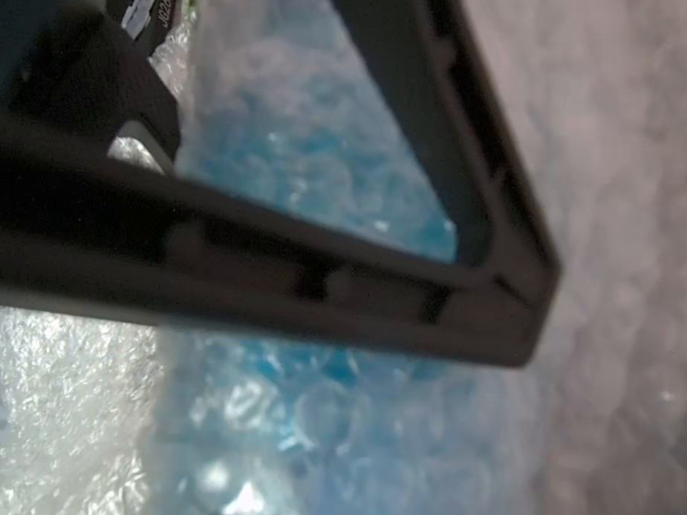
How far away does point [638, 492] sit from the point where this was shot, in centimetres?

About 9.0 centimetres.

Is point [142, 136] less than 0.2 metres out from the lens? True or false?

True.

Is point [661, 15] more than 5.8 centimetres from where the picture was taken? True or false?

True.

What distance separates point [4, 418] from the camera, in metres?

About 0.250 metres.

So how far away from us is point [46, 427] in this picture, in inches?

About 8.6 inches.

